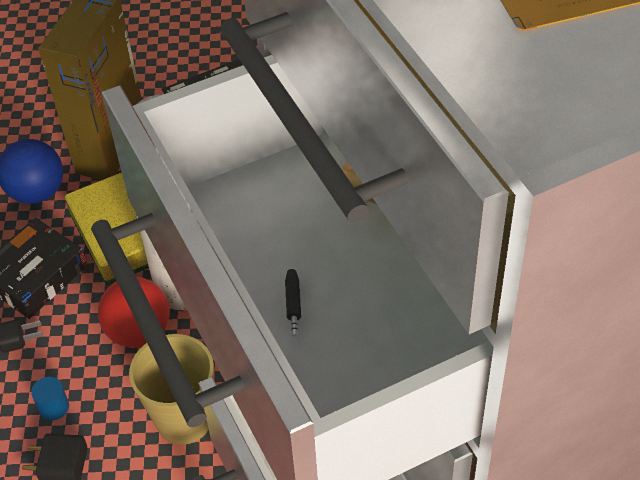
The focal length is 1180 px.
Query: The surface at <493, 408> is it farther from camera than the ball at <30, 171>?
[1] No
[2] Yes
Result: 1
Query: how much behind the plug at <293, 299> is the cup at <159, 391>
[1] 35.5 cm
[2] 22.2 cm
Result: 1
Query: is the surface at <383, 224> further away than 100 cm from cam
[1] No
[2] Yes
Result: 1
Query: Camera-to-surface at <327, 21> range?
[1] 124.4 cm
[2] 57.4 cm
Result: 2
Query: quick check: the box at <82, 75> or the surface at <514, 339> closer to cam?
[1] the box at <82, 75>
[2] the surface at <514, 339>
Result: 2
